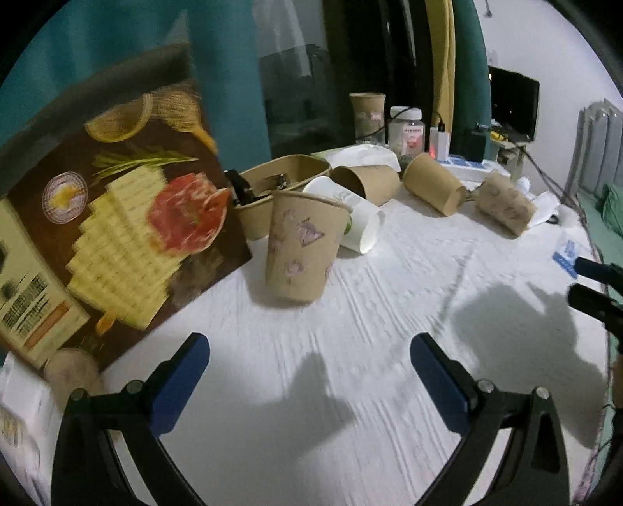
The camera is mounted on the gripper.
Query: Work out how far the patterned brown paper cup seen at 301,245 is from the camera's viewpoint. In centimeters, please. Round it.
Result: It's 19 cm away.
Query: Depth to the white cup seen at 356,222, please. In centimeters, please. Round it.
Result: About 23 cm from the camera.
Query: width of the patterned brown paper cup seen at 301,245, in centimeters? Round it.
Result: Looks like 6 cm.
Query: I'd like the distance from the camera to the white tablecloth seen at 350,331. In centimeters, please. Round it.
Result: 20 cm from the camera.
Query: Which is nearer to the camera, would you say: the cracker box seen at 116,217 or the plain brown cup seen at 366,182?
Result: The cracker box is closer.
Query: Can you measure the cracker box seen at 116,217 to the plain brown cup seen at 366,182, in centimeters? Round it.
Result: About 27 cm.
